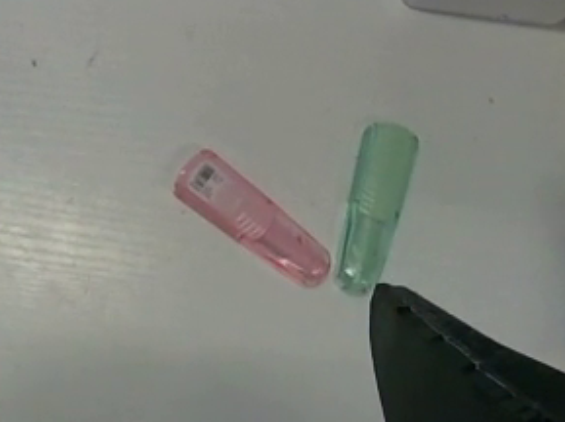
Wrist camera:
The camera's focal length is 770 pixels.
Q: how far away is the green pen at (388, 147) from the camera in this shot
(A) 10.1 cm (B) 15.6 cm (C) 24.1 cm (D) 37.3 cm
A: (D) 37.3 cm
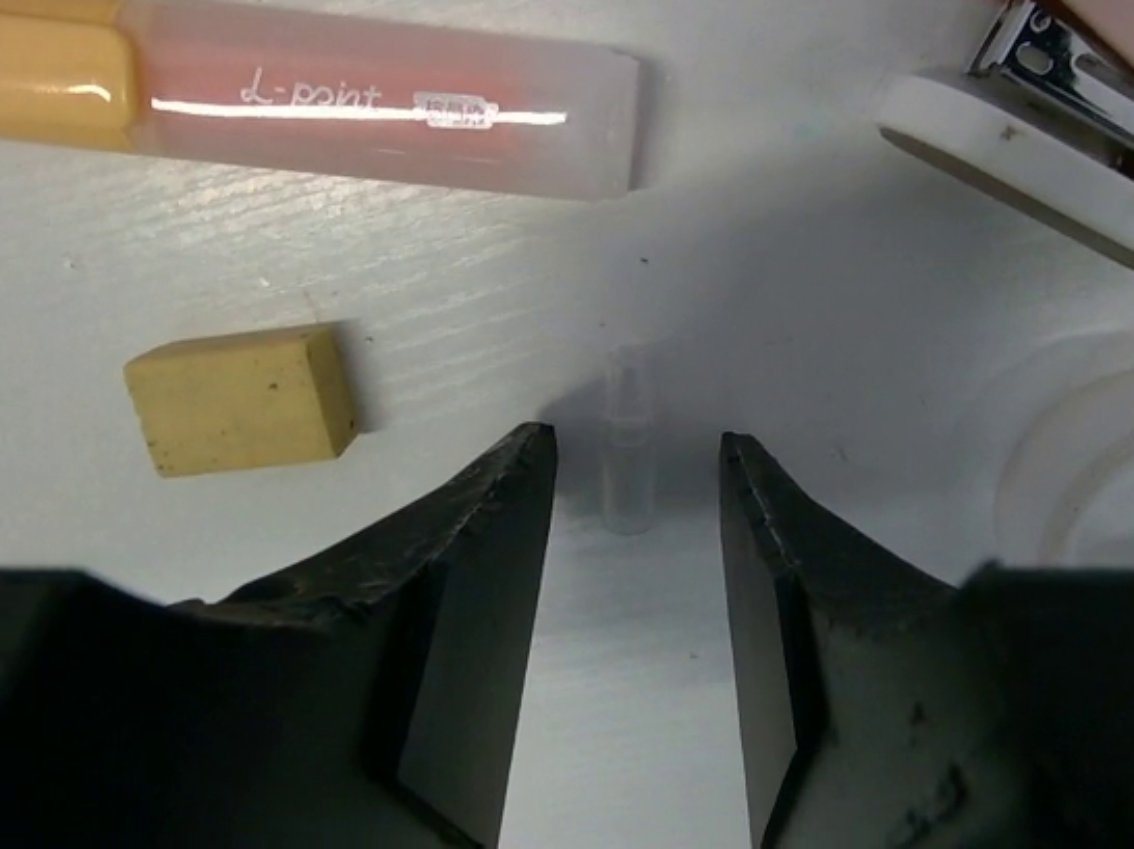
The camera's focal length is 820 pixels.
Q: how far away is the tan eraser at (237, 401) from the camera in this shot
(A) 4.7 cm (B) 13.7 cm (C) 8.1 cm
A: (B) 13.7 cm
